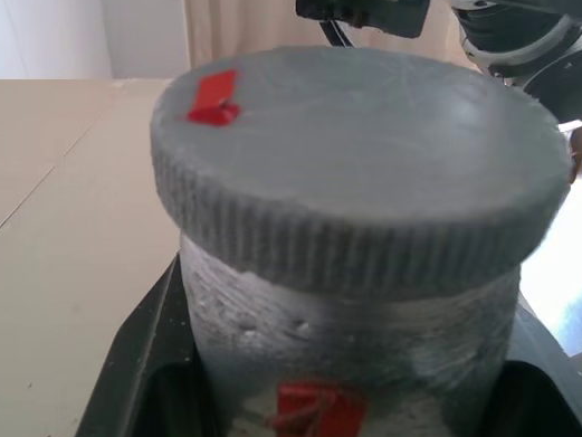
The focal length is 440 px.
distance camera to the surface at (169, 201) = 5.9cm
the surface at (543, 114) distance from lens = 6.9cm
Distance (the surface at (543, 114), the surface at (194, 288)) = 5.9cm
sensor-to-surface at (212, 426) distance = 6.7cm
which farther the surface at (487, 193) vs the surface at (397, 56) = the surface at (397, 56)
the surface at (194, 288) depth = 6.0cm
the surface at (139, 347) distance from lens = 6.2cm
